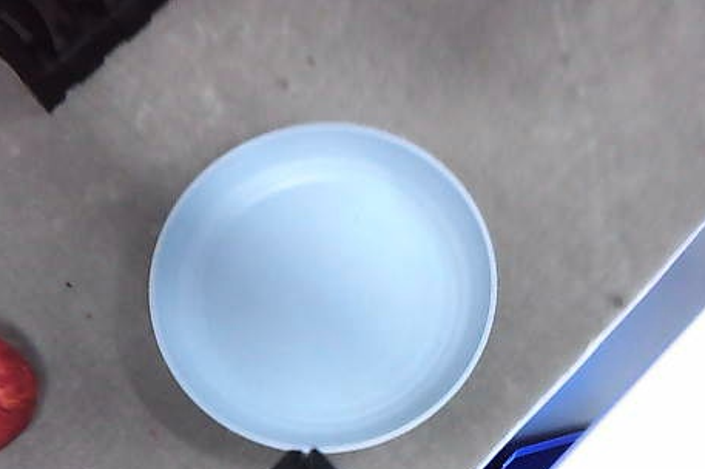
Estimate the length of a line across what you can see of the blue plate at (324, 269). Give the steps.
True size: about 19.7 cm
Edge pixels: (150, 287), (495, 287)
Apparent size = 495 - 150 = 345 px
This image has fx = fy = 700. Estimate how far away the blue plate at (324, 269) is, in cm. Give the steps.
Depth = focal length * true size / apparent size = 700 * 19.7 / 345 = 40.0 cm
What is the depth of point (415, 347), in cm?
39.9
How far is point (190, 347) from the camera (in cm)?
40.5
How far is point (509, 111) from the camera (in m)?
0.442
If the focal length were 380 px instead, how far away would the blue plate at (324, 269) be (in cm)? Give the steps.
Depth = focal length * true size / apparent size = 380 * 19.7 / 345 = 21.7 cm
